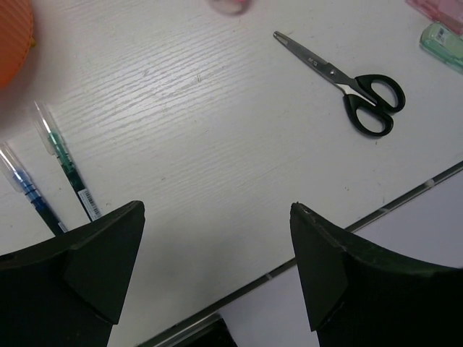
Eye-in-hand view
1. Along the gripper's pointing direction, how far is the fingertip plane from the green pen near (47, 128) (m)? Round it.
Approx. 0.10 metres
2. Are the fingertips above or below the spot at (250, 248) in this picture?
Above
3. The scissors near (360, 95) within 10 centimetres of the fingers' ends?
No
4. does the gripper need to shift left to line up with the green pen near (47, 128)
Yes
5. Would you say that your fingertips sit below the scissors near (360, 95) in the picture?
Yes
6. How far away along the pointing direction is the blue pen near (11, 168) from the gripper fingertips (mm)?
Approx. 73 millimetres
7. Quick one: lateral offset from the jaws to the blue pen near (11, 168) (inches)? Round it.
Left by 7 inches
